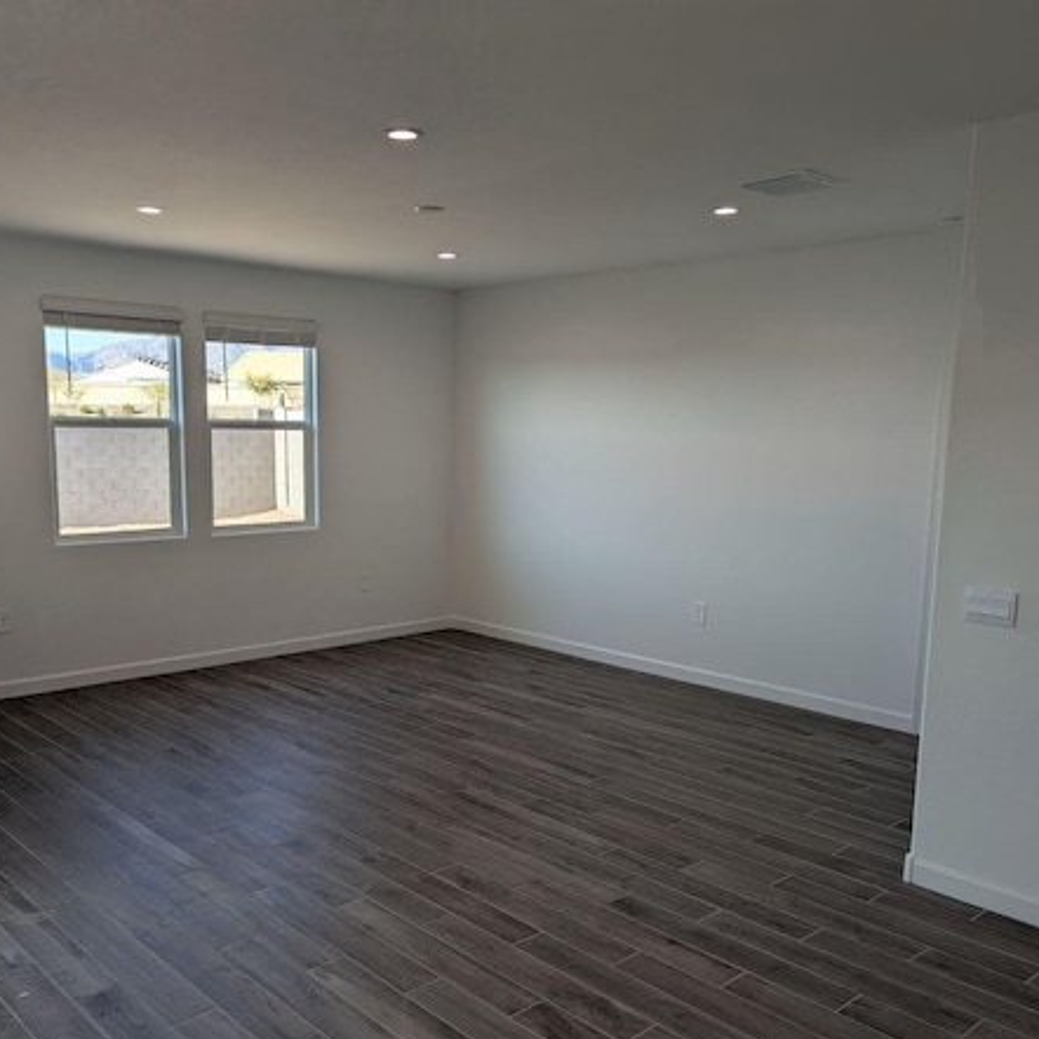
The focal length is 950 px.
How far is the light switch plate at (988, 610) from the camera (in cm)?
325.4
